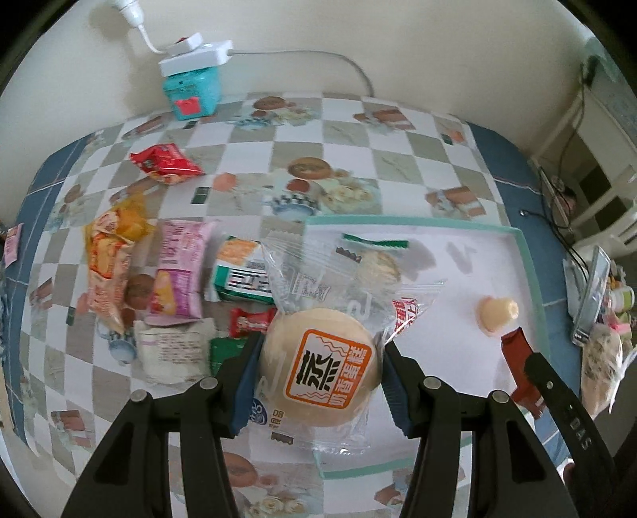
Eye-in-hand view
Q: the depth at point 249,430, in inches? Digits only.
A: 7.0
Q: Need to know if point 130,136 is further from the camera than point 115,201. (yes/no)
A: yes
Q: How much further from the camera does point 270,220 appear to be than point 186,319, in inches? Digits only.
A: 2.4
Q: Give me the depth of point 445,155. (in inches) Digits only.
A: 12.2
